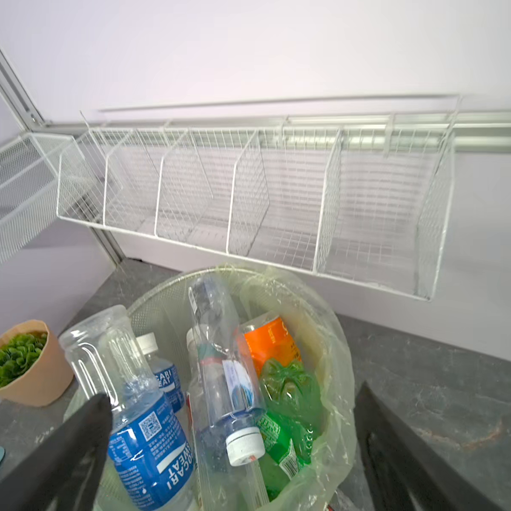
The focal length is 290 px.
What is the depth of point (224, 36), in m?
0.35
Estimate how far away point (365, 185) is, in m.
0.40
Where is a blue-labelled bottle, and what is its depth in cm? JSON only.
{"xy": [234, 401], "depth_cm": 27.8}
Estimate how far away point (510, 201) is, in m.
0.34
